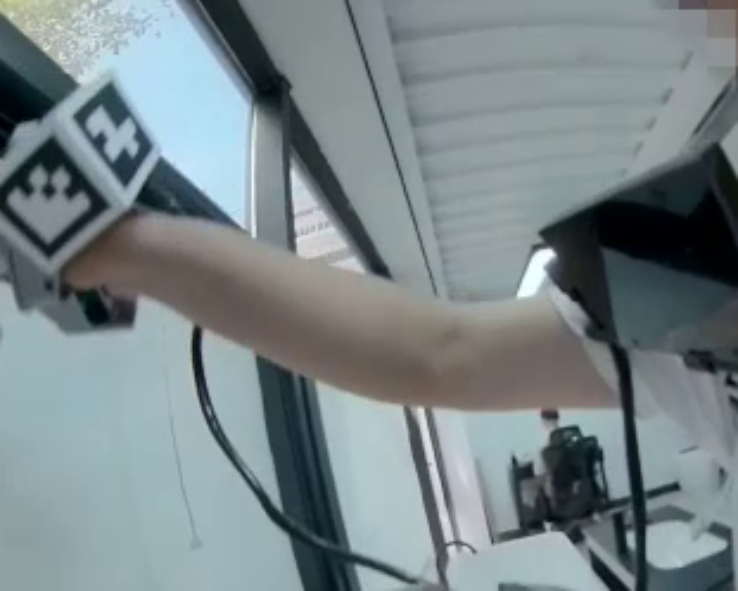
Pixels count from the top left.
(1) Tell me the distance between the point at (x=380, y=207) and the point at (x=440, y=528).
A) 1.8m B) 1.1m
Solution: A
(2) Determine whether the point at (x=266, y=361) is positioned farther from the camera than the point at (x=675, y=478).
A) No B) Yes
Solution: A
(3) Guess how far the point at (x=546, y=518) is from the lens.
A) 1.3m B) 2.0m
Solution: B
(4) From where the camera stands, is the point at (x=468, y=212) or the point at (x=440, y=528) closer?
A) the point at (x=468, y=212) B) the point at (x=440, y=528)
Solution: B
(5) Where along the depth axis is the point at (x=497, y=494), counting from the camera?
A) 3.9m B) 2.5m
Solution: B
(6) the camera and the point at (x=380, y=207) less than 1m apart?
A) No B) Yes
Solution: A
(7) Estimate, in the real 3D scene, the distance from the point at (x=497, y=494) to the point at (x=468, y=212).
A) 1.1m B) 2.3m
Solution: B
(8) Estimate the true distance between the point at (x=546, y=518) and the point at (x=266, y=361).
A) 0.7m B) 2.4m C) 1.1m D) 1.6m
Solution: B
